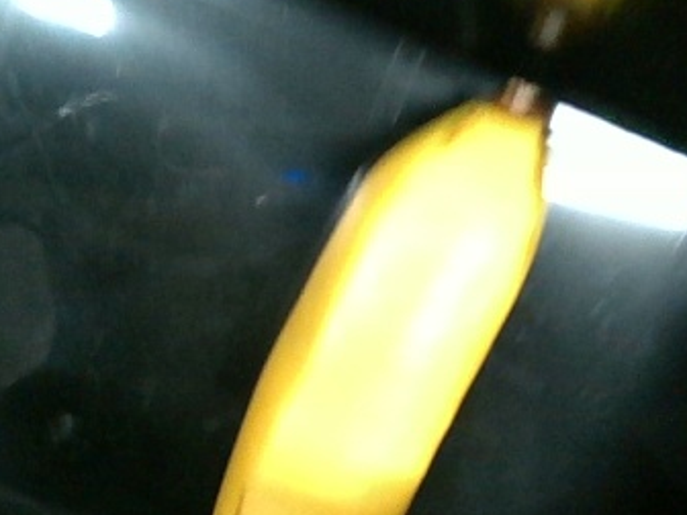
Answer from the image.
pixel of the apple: not in view
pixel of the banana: (x=364, y=419)
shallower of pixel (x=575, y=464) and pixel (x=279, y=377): pixel (x=279, y=377)
